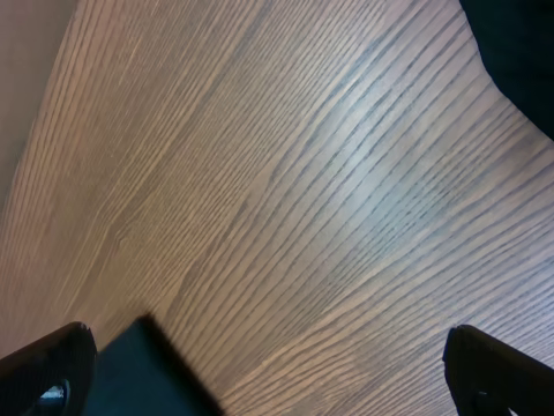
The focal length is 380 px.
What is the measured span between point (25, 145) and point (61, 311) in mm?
222

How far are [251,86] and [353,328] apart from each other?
0.225 m

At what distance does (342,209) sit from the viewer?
0.999ft

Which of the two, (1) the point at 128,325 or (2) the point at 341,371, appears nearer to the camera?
(2) the point at 341,371

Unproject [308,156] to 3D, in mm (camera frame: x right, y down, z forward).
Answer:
(26, -42, 304)

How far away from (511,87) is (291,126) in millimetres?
152

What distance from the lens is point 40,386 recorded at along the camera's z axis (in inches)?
2.88

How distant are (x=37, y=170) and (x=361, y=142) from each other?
38.5cm

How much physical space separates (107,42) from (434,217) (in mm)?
333

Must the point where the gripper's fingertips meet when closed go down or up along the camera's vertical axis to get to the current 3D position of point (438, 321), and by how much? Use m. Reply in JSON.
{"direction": "down", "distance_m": 0.055}

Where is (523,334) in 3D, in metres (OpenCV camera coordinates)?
(0.180, 0.092, 0.275)

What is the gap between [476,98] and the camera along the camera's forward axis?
248mm

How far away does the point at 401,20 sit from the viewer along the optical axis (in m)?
0.253

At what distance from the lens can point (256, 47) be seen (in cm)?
29.7

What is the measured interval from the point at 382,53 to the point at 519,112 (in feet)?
0.317

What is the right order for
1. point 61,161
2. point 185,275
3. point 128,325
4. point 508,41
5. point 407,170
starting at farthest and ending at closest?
point 128,325 > point 61,161 > point 185,275 > point 407,170 > point 508,41

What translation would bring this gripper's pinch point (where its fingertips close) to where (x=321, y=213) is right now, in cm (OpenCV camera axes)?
(3.9, -3.0, 21.7)

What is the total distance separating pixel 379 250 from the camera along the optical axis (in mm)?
301

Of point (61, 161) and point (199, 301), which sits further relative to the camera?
point (61, 161)

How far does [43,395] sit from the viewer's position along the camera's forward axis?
75 millimetres

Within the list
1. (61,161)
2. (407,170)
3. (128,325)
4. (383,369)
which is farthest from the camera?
(128,325)

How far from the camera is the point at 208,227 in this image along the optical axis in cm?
36.2

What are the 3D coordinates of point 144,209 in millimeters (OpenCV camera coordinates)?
(-138, 2, 388)

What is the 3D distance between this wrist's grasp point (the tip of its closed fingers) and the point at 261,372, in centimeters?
31.9

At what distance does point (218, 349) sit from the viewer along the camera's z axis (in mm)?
399

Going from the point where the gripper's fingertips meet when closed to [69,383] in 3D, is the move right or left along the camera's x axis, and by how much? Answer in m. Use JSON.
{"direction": "left", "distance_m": 0.045}
